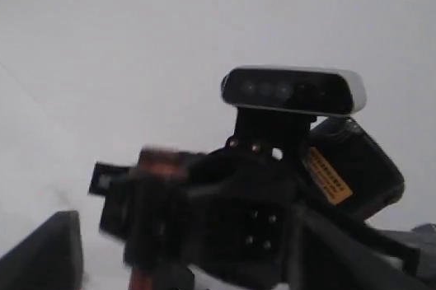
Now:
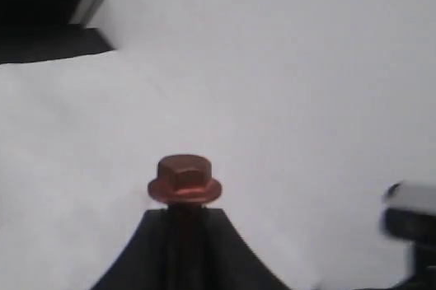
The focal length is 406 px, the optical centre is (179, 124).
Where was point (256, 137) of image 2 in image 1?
[103, 71]
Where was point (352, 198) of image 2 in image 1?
[191, 127]
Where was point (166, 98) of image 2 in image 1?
[5, 28]
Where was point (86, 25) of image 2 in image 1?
out of view
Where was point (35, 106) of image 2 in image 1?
out of view
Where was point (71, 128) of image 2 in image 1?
out of view
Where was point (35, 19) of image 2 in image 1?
out of view
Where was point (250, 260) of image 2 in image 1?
on the gripper
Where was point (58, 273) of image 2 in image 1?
out of view
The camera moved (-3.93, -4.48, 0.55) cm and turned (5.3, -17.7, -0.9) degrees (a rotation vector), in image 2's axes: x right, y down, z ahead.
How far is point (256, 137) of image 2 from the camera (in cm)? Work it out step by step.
In image 1: (103, 71)
Lens distortion: small
Without the rotation = (103, 71) rotated by (-5.3, 17.7, 0.9) degrees = (230, 109)
Disparity in y = 109 - 137 = -28 px
Pixels from centre = 109 - 124 = -15 px
Depth = (focal length · move down - pixels from centre · move ahead) / disparity = (406 · (-4.48) - (-15) · 0.55) / (-28) = (-1818.88 - (-8.25)) / (-28) = -1810.63 / (-28) = 64.7 cm
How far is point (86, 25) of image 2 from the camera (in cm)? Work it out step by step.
In image 1: out of view, so can't triangulate
Depth ≈ 80.7 cm
